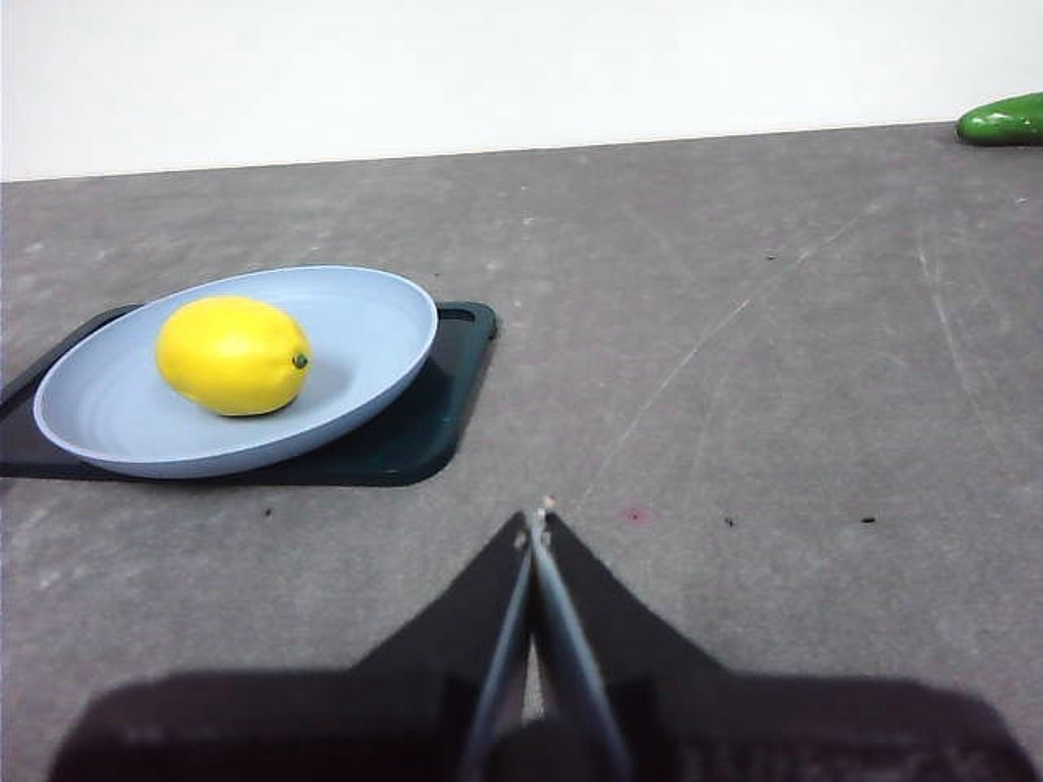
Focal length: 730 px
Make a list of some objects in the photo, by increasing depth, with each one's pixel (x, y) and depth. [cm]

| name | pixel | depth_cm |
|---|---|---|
| black tray | [419, 430] | 35.2 |
| light blue plate | [105, 403] | 38.4 |
| green cucumber | [1016, 119] | 60.6 |

